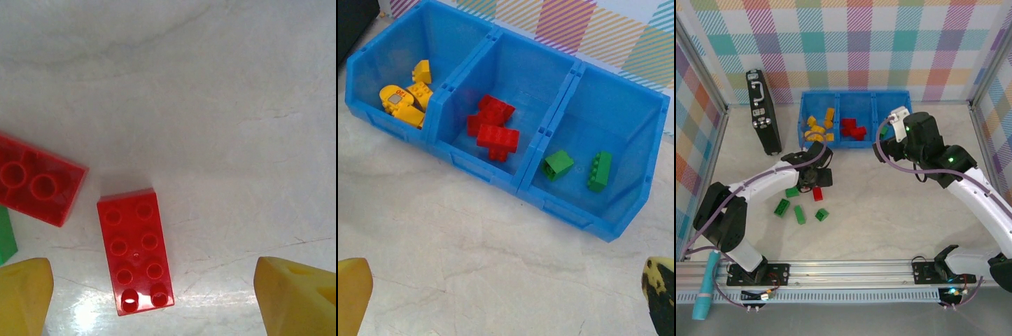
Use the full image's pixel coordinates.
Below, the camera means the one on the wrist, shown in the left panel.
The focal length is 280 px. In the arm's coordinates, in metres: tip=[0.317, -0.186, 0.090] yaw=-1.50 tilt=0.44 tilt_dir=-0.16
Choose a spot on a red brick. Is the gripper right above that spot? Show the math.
Red brick: at (135, 250)
Spot straight below the gripper: (141, 233)
Error right in the picture: about -0.004 m
Error up in the picture: about -0.010 m
Picture right, in the arm's axes = (cos(yaw), sin(yaw)) = (cos(-1.50), sin(-1.50)) = (0.071, -0.997)
Picture up, in the arm's axes = (-sin(yaw), cos(yaw)) = (0.997, 0.071)
Move = error right * picture right + error up * picture up = -0.004 * (0.071, -0.997) + (-0.010) * (0.997, 0.071) = (-0.010, 0.003) m
New position = tip + move = (0.317, -0.186) + (-0.010, 0.003) = (0.307, -0.183) m
Length of the move = sqrt((-0.010)^2 + 0.003^2) = 0.010 m
Lined up (within 0.02 m)? 0.010 < 0.02, so yes
